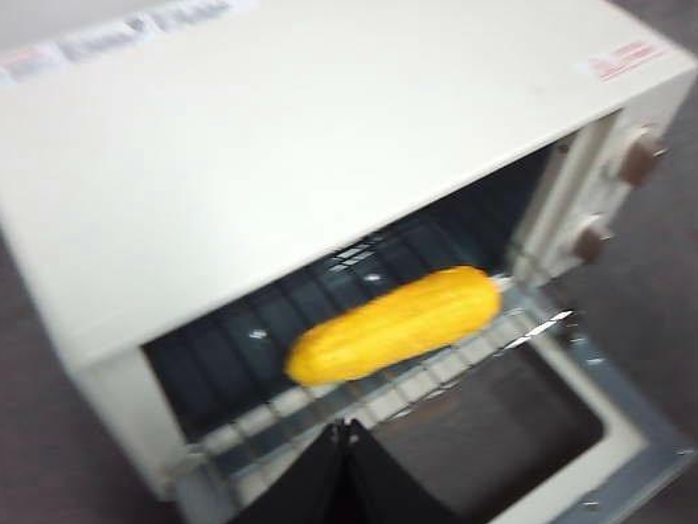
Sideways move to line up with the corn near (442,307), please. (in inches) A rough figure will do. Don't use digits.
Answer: Right by two inches.
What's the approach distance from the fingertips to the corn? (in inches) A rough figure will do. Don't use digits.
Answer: Nine inches.
